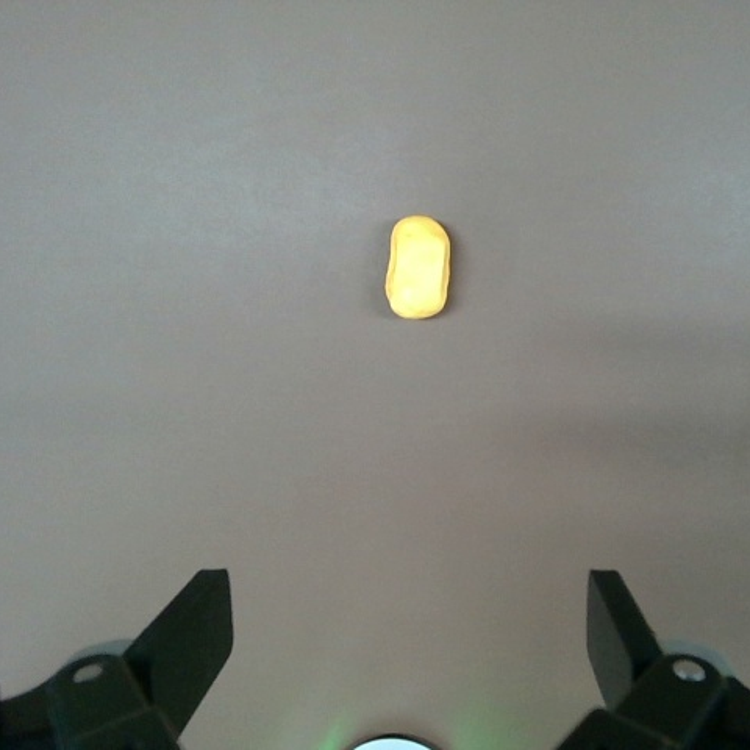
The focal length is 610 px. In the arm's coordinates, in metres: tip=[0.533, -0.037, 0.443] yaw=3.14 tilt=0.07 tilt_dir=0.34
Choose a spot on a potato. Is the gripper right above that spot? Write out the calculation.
Potato: pixel (417, 267)
Going straight down, the gripper lands at: (469, 393)
Offset right in the picture ≈ -0.041 m
Offset up in the picture ≈ 0.120 m
Picture right, in the arm's axes = (cos(yaw), sin(yaw)) = (cos(3.14), sin(3.14)) = (-1.000, 0.002)
Picture up, in the arm's axes = (-sin(yaw), cos(yaw)) = (-0.002, -1.000)
Move = offset right * picture right + offset up * picture up = -0.041 * (-1.000, 0.002) + 0.120 * (-0.002, -1.000) = (0.041, -0.120) m
Goal = tip + move = (0.533, -0.037) + (0.041, -0.120) = (0.574, -0.157) m
Distance to move = sqrt(0.041^2 + (-0.120)^2) = 0.127 m
Lined up (within 0.02 m)? 0.127 >= 0.02, so no
